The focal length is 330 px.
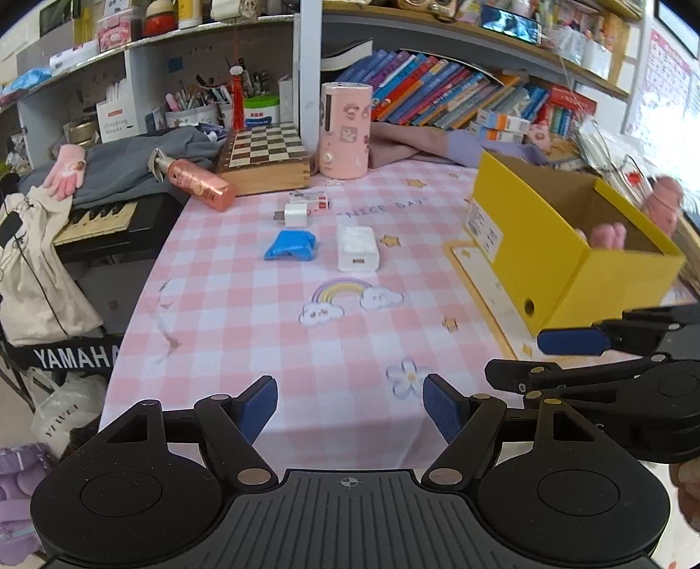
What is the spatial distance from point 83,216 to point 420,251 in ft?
1.817

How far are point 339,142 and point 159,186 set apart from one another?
297 millimetres

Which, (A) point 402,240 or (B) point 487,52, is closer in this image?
(A) point 402,240

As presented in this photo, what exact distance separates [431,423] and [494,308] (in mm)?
154

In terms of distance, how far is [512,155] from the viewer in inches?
26.62

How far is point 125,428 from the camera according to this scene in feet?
0.233

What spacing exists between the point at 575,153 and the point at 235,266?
0.849 m

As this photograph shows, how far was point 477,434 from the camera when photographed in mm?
74

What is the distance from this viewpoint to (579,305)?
265 millimetres

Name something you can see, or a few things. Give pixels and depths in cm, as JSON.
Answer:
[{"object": "white power adapter", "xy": [357, 248], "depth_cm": 34.4}, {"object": "rose-gold bottle", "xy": [199, 184], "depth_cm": 40.6}, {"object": "keyboard", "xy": [96, 221], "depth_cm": 39.7}, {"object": "wooden chess box", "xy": [264, 158], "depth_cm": 47.1}, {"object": "yellow cardboard box", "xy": [564, 258], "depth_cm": 24.5}, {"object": "small white plug", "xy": [294, 215], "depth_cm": 39.5}]

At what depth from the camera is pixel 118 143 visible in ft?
1.596

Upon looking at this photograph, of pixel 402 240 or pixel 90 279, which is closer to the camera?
pixel 402 240

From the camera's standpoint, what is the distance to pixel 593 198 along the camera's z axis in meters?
0.409

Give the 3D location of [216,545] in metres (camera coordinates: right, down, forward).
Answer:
(-0.022, 0.040, 0.039)

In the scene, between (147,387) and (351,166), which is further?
(351,166)

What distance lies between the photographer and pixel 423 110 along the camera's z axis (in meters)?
0.687

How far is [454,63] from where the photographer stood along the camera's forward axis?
0.604m

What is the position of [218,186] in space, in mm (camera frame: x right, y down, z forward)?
(-185, -160, 409)
